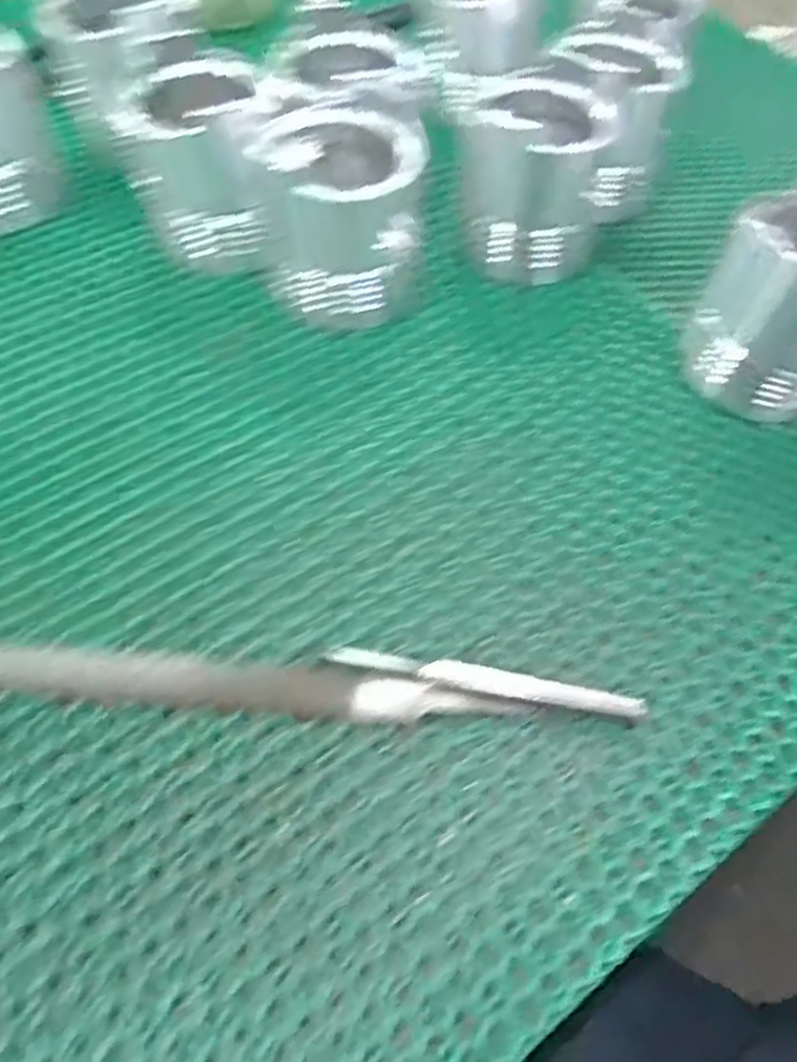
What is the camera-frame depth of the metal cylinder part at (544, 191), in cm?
45.9
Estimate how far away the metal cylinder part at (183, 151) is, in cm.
44.3
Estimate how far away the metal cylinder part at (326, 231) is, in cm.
42.7
